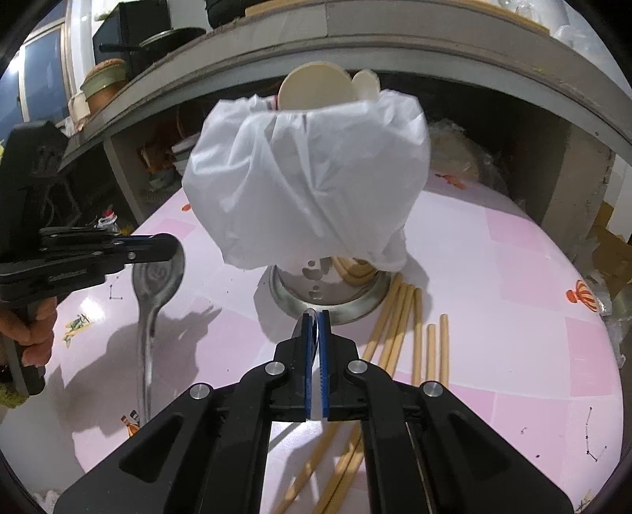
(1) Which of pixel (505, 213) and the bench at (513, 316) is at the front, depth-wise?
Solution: The bench at (513, 316)
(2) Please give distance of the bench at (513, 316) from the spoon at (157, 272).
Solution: 33.0 centimetres
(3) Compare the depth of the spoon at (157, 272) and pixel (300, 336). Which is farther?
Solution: The spoon at (157, 272)
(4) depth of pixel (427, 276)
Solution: 22.9 centimetres
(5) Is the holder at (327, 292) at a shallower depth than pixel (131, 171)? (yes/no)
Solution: Yes
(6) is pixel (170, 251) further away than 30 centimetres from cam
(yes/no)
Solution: No
